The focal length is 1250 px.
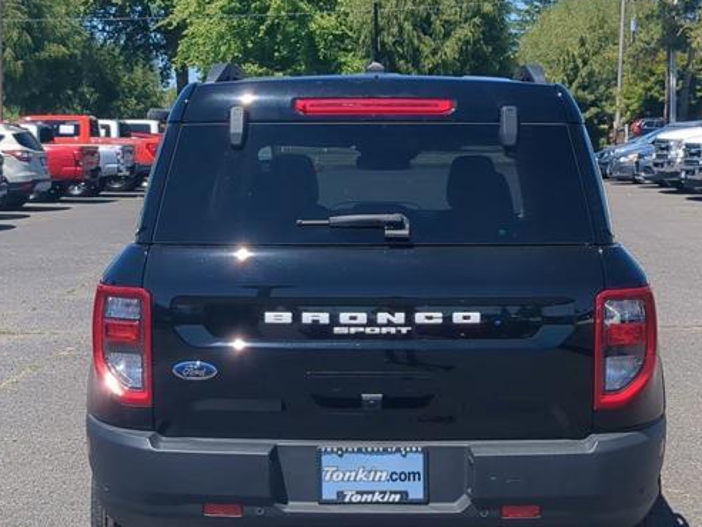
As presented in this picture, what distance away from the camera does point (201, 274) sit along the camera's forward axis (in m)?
4.09

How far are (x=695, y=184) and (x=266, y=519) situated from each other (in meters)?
26.5

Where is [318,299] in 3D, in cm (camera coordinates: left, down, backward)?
(10, 11, -402)

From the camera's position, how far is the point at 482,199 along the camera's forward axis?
14.2ft

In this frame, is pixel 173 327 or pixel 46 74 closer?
pixel 173 327

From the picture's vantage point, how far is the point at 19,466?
663 cm

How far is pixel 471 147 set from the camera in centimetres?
438

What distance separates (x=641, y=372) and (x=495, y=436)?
1.83 ft

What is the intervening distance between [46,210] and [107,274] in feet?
75.8

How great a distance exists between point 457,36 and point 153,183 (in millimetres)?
53039

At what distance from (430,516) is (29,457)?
344 centimetres

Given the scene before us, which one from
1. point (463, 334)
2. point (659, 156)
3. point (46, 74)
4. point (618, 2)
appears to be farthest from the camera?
point (618, 2)

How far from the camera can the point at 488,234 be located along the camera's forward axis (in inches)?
165

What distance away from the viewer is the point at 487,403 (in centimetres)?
401

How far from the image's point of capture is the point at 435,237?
4158 mm

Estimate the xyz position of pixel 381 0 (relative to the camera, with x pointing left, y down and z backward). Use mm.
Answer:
(-1358, -11591, -55540)

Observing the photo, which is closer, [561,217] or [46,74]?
[561,217]

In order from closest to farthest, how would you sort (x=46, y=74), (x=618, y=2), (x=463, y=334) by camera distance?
(x=463, y=334)
(x=46, y=74)
(x=618, y=2)

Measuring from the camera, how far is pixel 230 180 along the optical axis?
4.32 meters

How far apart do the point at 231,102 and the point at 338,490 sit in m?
1.40

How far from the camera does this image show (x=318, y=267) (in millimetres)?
4061

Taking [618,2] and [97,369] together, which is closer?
[97,369]

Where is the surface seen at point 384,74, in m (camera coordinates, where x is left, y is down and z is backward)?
(-0.13, -0.72, -4.77)
